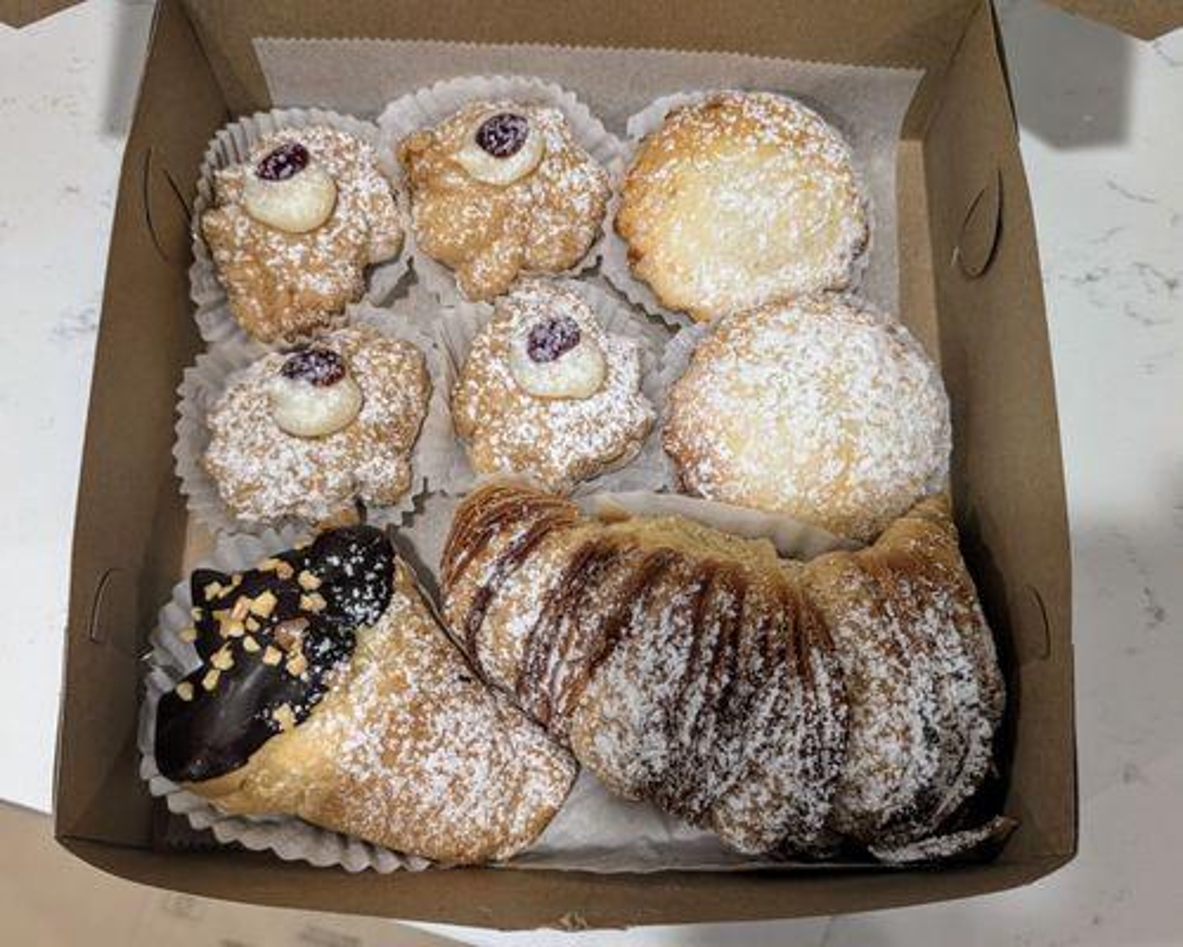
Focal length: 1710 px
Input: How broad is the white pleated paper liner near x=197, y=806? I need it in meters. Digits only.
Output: 0.081
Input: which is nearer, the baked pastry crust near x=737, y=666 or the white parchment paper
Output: baked pastry crust
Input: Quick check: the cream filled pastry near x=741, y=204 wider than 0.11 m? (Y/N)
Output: N.
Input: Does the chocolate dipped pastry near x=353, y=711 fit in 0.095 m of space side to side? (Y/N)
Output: Y.
